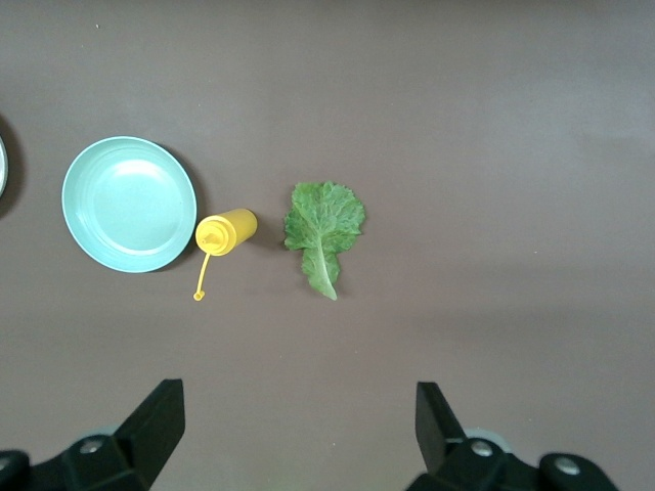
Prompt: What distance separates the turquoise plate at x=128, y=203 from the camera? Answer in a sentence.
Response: Looking through the camera, the turquoise plate at x=128, y=203 is about 591 mm away.

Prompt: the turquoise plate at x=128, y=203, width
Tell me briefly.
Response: For the turquoise plate at x=128, y=203, the width is 199 mm.

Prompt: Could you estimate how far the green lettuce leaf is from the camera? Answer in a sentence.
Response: Relative to the camera, the green lettuce leaf sits at a depth of 574 mm.

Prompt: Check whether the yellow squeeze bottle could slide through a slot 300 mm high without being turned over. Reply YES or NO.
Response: YES

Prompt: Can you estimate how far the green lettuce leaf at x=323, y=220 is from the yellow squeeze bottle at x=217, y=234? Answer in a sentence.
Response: The 3D distance between the yellow squeeze bottle at x=217, y=234 and the green lettuce leaf at x=323, y=220 comes to 175 mm.

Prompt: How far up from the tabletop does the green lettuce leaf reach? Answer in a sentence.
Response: In this pose, the height of the green lettuce leaf is 38 mm.

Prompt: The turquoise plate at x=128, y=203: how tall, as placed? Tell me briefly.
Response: The turquoise plate at x=128, y=203 rises 22 mm from the tabletop.

